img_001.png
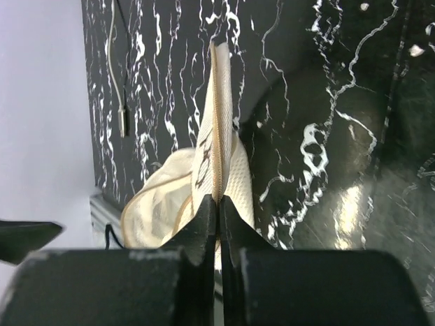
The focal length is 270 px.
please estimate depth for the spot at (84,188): 680 millimeters.
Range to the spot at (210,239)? 87 millimeters.
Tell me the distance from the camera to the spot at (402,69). 180 millimeters.
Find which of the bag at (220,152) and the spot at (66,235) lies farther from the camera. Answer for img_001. The spot at (66,235).
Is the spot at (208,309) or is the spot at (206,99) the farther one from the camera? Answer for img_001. The spot at (206,99).
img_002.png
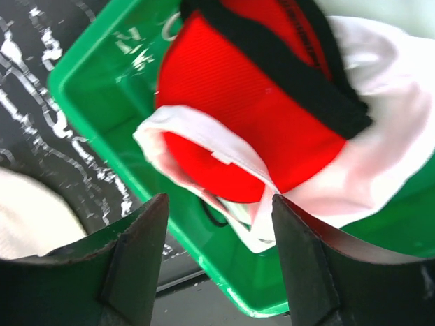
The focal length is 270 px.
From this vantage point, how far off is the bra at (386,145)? 145 millimeters.
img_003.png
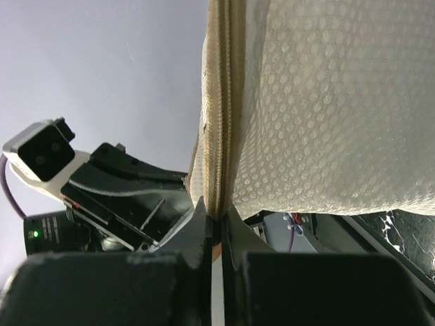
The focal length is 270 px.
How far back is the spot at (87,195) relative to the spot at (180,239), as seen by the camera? 150 millimeters.
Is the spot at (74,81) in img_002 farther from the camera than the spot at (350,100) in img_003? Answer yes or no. Yes.
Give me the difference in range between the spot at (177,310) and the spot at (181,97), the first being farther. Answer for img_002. 170 millimeters.
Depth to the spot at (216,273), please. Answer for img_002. 217 millimeters.
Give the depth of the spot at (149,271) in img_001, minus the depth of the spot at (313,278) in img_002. -51 millimeters.
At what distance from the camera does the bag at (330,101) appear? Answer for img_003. 134 millimeters.
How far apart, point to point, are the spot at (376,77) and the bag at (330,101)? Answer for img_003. 27 millimeters.
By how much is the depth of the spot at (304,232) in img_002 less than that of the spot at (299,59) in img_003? 31 millimeters.
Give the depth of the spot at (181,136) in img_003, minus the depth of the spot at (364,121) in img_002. 601 millimeters.
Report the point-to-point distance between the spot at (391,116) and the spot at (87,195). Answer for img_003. 231 millimeters.
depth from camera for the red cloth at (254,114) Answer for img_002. 156 millimeters.
